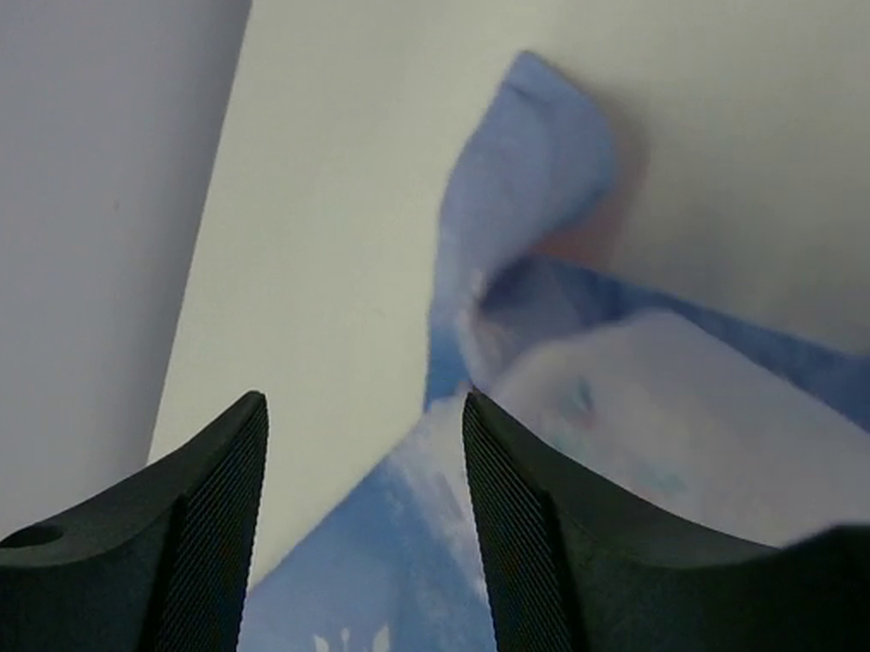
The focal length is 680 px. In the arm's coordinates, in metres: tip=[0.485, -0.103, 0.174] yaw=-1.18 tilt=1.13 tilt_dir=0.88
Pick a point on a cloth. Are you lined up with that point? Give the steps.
Cloth: pixel (766, 437)
Spot straight below the gripper: (643, 391)
Error right in the picture ≈ 0.054 m
Error up in the picture ≈ -0.010 m
Picture right, in the arm's axes = (cos(yaw), sin(yaw)) = (cos(-1.18), sin(-1.18)) = (0.381, -0.925)
Picture up, in the arm's axes = (-sin(yaw), cos(yaw)) = (0.925, 0.381)
Move = error right · picture right + error up · picture up = 0.054 · (0.381, -0.925) + (-0.010) · (0.925, 0.381) = (0.011, -0.054) m
Goal = tip + move = (0.485, -0.103) + (0.011, -0.054) = (0.496, -0.157) m
Distance to move = √(0.011² + (-0.054)²) = 0.055 m
Lined up (within 0.02 m)? 0.055 ≥ 0.02, so no
